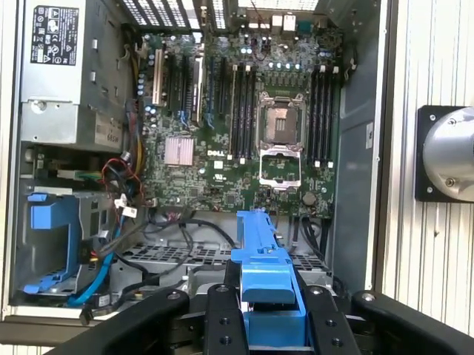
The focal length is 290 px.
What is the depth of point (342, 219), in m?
0.424
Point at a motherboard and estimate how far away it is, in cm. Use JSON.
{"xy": [239, 106], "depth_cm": 45.9}
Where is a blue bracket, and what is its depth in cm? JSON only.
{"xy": [58, 214], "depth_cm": 34.1}
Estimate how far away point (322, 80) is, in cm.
45.7
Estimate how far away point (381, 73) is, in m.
0.313
